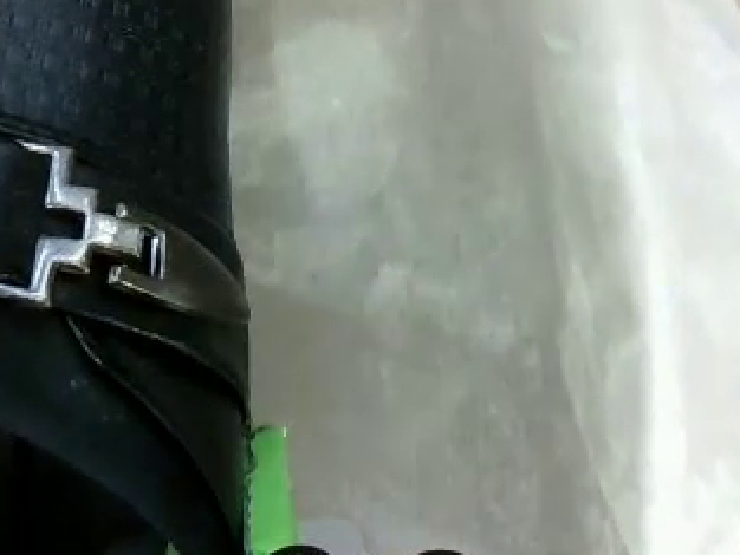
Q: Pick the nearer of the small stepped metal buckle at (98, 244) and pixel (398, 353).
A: The small stepped metal buckle at (98, 244) is closer to the camera.
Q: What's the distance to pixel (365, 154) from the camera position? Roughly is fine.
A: Its depth is about 238 mm.
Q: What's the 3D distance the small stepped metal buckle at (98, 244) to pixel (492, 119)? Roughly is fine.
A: It comes to 158 mm.
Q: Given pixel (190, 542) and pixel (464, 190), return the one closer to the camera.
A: That's pixel (190, 542).
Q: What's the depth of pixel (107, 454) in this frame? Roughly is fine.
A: Roughly 93 mm from the viewpoint.
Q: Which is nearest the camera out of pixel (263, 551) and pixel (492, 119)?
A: The nearer one is pixel (263, 551).
